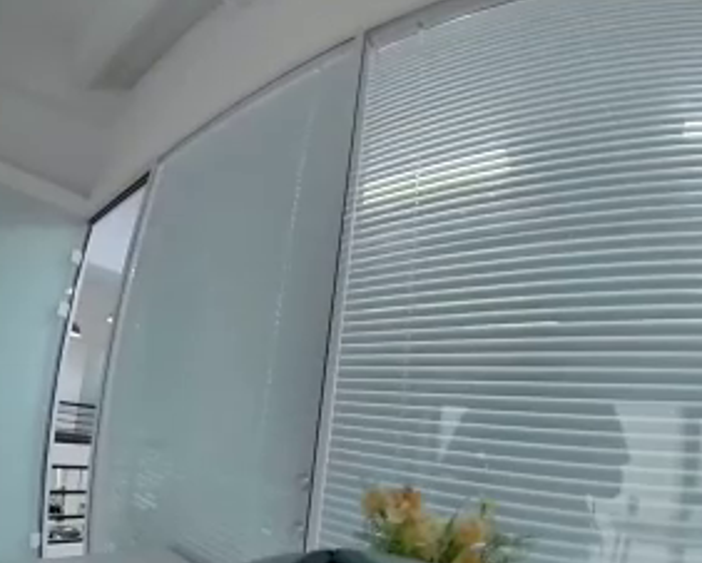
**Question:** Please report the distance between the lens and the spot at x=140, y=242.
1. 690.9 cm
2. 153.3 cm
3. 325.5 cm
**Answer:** 2

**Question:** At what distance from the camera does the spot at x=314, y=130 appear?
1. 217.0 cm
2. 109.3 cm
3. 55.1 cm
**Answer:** 2

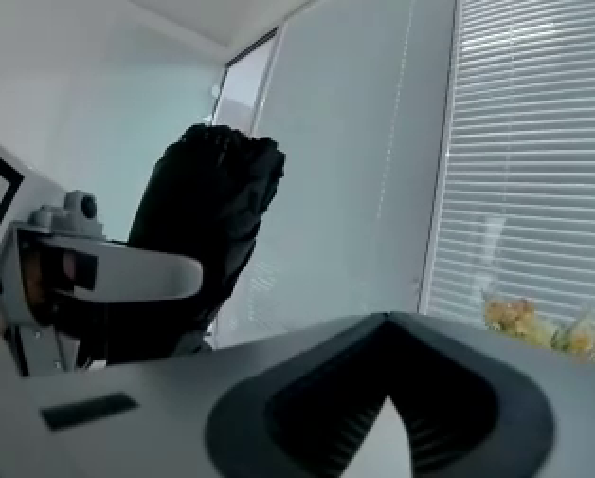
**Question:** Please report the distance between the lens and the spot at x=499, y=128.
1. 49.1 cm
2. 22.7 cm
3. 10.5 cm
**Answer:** 1

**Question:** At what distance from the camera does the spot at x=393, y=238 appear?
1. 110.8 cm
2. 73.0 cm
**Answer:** 2

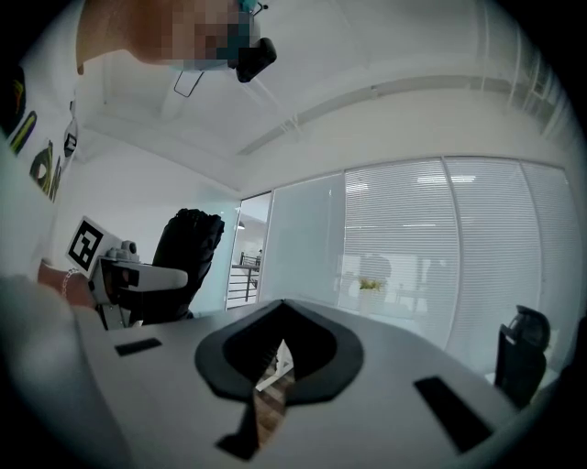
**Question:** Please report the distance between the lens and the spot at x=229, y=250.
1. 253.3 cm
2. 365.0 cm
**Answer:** 1

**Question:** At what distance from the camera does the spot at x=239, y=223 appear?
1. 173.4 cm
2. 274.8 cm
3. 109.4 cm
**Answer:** 2

